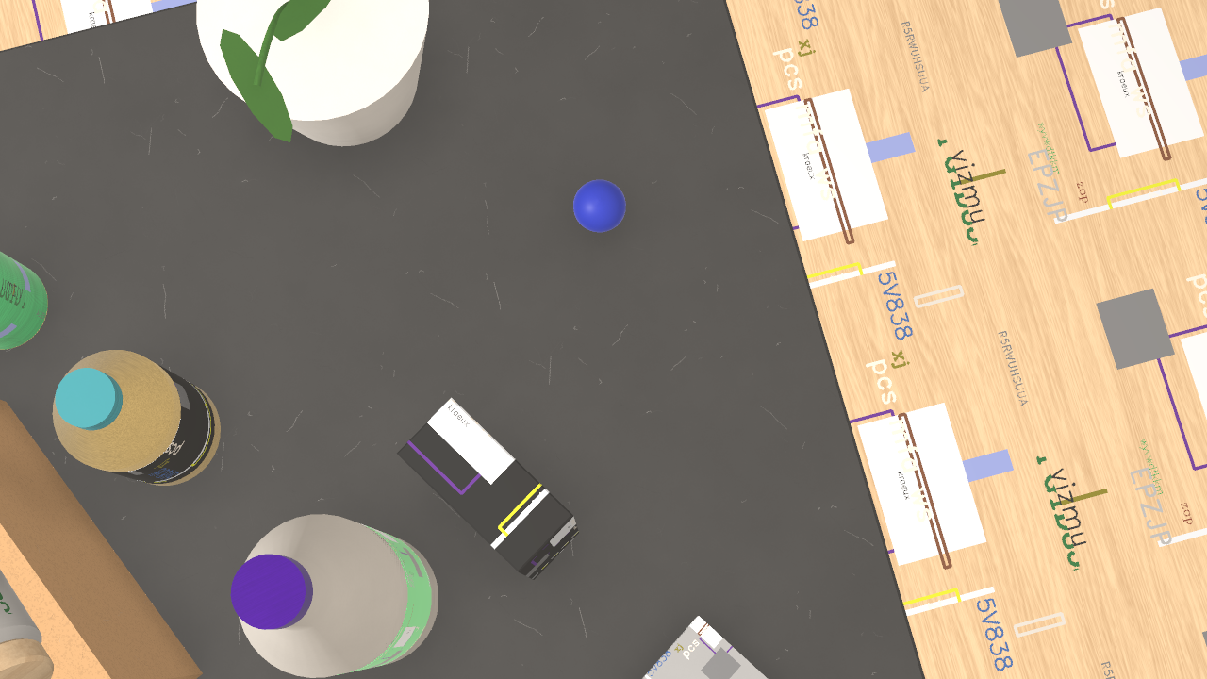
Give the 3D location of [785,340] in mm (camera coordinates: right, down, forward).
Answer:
(109, 1, 981)

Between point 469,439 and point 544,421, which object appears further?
point 544,421

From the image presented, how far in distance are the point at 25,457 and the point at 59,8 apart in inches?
46.40

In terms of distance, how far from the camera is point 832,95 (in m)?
1.942

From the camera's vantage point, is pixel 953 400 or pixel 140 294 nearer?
pixel 140 294

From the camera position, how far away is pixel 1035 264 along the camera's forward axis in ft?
6.259

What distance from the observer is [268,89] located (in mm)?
803

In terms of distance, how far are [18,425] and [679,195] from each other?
0.412 meters

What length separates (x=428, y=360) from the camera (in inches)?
38.57

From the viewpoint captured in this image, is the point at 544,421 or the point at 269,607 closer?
the point at 269,607

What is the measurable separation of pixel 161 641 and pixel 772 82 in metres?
1.216

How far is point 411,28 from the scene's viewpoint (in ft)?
2.934

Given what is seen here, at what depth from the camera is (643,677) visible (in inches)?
37.31

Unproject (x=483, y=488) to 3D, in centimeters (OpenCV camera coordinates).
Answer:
(-5.8, 7.2, 79.6)

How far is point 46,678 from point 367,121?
0.347m

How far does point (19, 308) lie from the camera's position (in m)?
0.939

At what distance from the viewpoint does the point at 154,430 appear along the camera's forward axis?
0.858 metres
